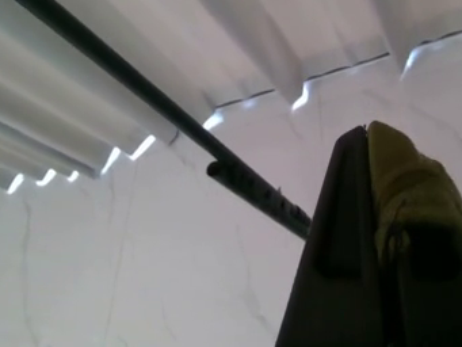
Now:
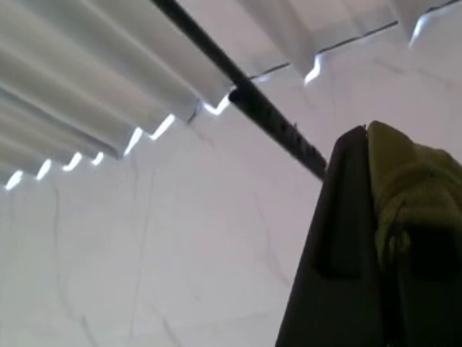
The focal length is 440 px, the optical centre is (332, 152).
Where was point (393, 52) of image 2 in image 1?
[384, 84]
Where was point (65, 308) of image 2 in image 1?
[32, 336]
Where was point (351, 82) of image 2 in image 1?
[340, 113]
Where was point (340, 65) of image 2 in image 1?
[329, 94]
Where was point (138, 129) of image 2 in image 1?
[117, 148]
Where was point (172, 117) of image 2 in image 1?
[153, 138]
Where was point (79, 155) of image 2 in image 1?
[53, 171]
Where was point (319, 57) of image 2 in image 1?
[307, 84]
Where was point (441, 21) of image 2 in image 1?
[434, 55]
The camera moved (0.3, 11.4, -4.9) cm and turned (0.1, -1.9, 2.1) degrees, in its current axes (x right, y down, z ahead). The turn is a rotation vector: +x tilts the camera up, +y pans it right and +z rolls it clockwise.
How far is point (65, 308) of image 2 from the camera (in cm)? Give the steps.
Same point in image 1: (32, 336)
Lens distortion: too large to triangulate
Estimated depth ≈ 163.3 cm
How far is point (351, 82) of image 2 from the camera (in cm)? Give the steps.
Same point in image 1: (340, 113)
Lens distortion: small
Without the rotation = (340, 113) rotated by (-0.1, 1.9, -2.1) degrees = (353, 113)
Parallax in y = 113 - 82 = 31 px
Pixels from centre = 113 - 152 = -39 px
Depth = (focal length · move down - pixels from centre · move ahead) / parallax = (440 · 11.4 - (-39) · (-4.9)) / 31 = (5016 - 191.1) / 31 = 4824.9 / 31 = 155.6 cm
